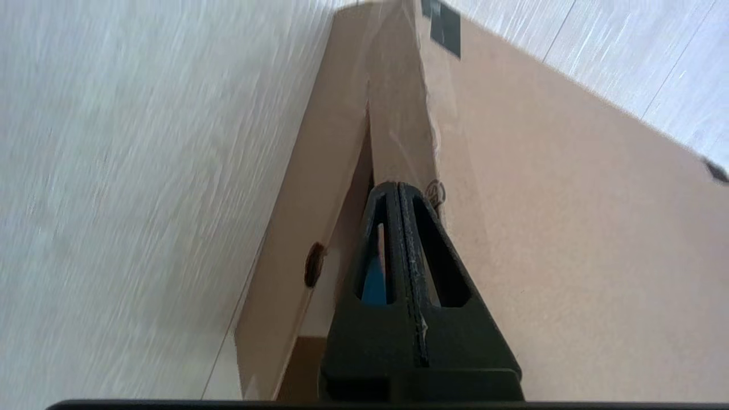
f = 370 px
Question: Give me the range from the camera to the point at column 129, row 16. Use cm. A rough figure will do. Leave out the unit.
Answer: 26

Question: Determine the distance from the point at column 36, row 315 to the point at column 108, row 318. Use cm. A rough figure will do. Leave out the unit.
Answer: 5

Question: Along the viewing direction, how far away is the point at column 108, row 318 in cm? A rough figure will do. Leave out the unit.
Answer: 32

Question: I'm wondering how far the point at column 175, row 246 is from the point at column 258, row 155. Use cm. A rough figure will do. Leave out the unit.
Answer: 11

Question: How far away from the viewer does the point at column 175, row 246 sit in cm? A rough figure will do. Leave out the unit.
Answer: 33

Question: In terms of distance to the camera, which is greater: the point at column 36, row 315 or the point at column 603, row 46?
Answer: point at column 603, row 46

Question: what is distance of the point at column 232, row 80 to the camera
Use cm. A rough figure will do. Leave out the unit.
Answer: 30

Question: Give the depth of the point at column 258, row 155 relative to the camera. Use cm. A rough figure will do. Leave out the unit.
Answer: 33

